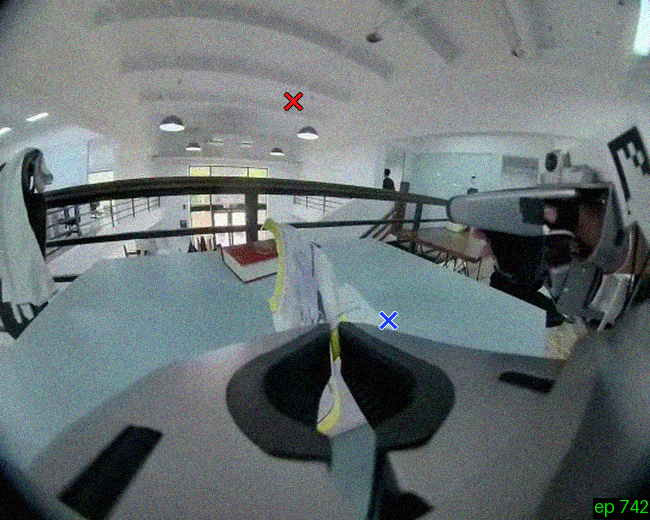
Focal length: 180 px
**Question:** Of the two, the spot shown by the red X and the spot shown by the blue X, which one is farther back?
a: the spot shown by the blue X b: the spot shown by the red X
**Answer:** b

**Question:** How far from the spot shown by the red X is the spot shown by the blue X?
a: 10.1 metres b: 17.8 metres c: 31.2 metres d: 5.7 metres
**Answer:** d

